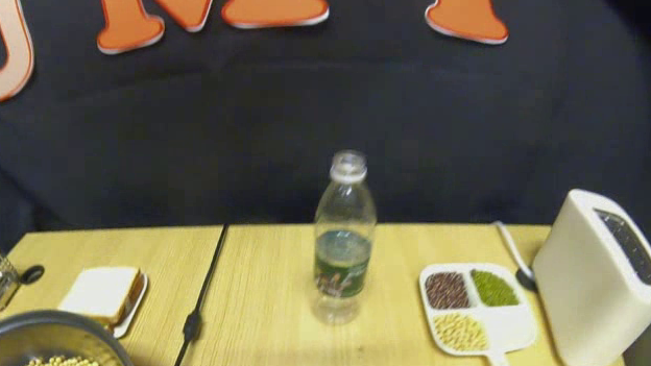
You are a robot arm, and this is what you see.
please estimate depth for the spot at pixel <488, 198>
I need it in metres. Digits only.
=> 0.762
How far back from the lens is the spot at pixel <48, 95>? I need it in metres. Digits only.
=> 0.500
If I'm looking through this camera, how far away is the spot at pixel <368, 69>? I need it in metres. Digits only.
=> 0.606
